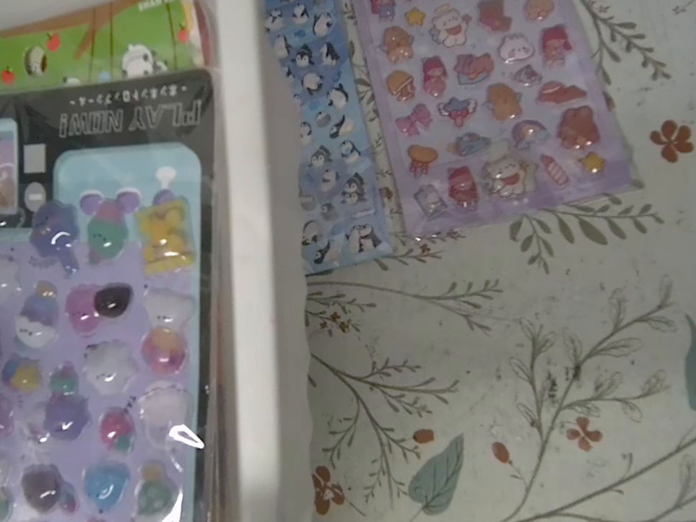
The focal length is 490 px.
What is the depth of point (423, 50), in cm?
23.9
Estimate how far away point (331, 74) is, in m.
0.244
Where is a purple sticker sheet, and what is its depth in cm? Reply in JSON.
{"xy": [504, 141], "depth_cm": 22.4}
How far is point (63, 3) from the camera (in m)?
0.118
